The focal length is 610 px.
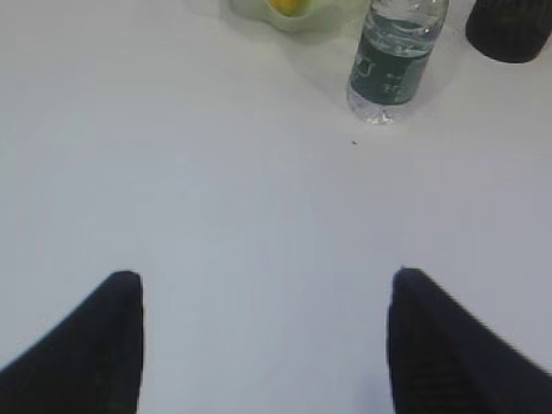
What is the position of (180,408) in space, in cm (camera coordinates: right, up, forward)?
(-5.8, -12.1, 38.4)

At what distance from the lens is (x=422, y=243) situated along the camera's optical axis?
0.48 meters

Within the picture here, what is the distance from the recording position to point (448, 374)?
0.09 m

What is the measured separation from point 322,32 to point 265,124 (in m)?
0.14

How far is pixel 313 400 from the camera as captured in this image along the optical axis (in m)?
0.40

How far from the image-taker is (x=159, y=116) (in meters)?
0.52

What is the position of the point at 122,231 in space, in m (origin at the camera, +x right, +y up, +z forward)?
(-0.113, -0.018, 0.450)

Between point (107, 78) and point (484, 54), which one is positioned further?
point (484, 54)

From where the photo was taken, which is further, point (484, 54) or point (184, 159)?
point (484, 54)

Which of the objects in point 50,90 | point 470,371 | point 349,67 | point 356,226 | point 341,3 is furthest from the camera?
point 341,3

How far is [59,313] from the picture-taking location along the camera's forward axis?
408 millimetres

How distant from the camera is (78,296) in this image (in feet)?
1.37

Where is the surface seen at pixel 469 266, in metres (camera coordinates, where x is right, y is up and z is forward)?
(0.144, -0.044, 0.468)

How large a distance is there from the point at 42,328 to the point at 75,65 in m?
0.25

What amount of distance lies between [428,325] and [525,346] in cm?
37.8

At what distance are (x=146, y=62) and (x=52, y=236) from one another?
7.74 inches

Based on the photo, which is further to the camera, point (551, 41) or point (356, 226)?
point (551, 41)

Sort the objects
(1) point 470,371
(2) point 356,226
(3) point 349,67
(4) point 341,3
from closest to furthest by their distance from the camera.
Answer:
1. (1) point 470,371
2. (2) point 356,226
3. (3) point 349,67
4. (4) point 341,3

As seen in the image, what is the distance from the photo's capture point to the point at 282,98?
54.9 cm

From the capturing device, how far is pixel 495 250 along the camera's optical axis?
480mm

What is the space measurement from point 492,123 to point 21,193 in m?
0.41

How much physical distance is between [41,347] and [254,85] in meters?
0.48

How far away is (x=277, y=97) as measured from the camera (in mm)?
548
